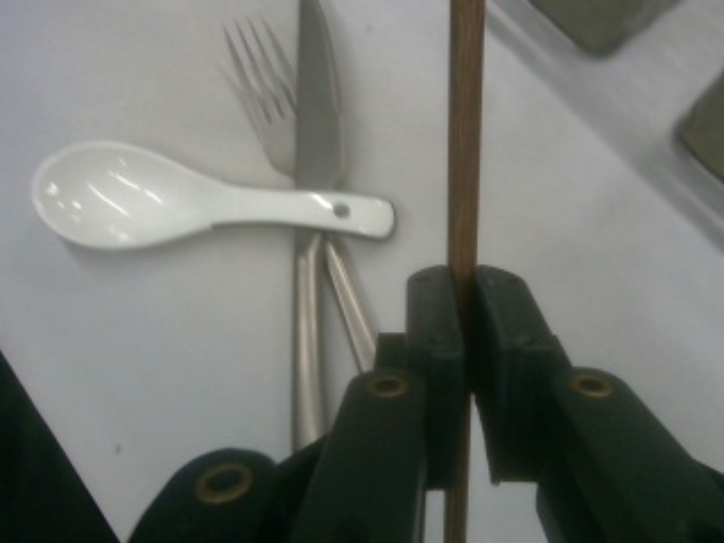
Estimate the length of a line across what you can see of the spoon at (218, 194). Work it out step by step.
Actual size ≈ 12.2 cm
Edge pixels: (32, 194), (360, 194)
Size in the image = 360 − 32 = 328 px
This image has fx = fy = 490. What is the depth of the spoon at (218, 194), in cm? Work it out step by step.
Distance from the camera = focal length × actual size / size in the image = 490 × 12.2 / 328 = 18.2 cm
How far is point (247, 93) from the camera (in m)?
0.21
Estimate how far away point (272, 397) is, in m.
0.18
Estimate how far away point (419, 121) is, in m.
0.21
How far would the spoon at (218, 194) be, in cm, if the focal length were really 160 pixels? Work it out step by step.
Distance from the camera = focal length × actual size / size in the image = 160 × 12.2 / 328 = 6.0 cm
